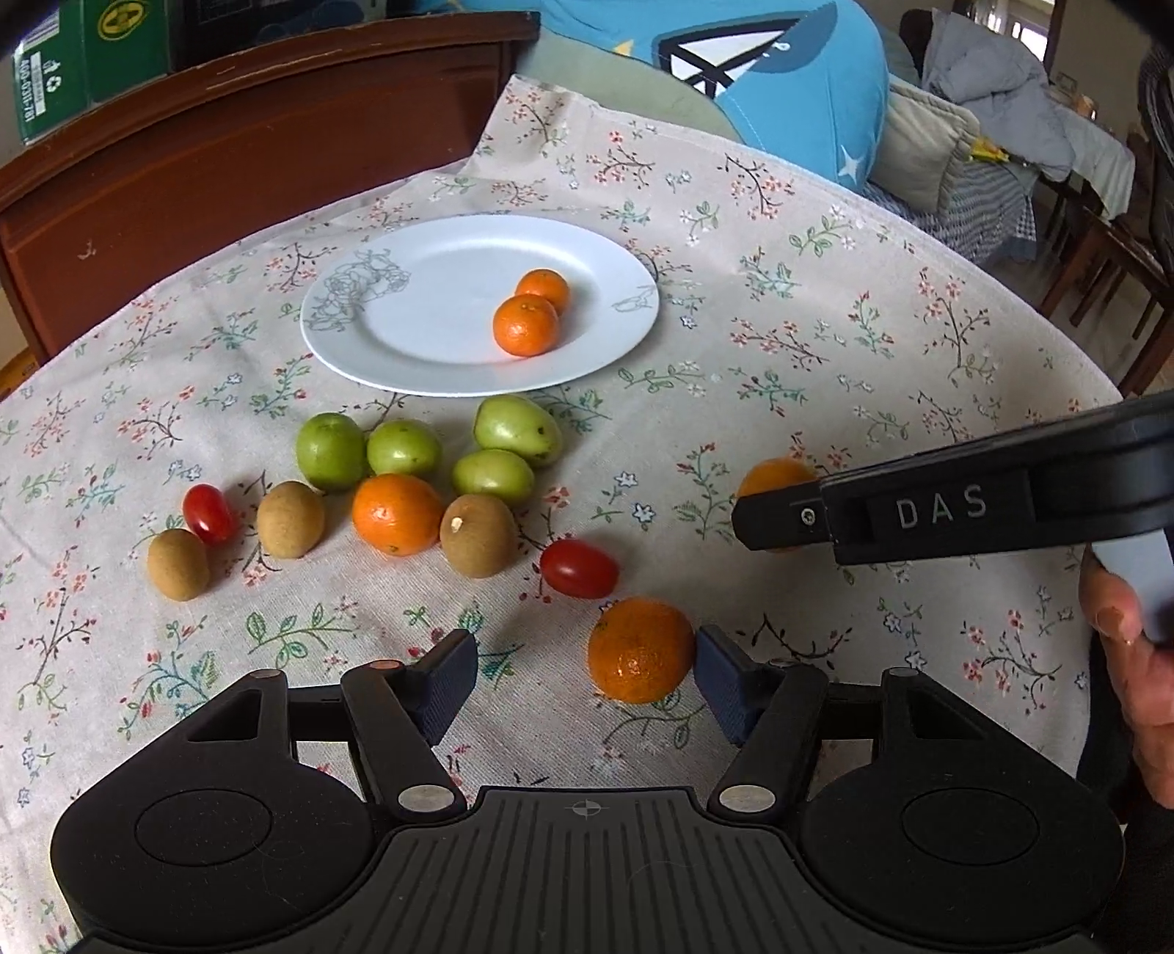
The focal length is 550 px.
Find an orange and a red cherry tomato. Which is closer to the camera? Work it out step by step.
Orange: pixel (642, 647), depth: about 15.0 cm
Red cherry tomato: pixel (580, 571), depth: about 18.1 cm
Compare the depths: 15.0 < 18.1
Answer: orange
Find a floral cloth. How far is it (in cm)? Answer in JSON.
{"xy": [817, 332], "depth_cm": 31.8}
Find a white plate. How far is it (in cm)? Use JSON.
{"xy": [401, 316], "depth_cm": 28.4}
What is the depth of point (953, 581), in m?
0.205
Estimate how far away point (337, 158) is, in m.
0.339
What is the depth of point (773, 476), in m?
0.184
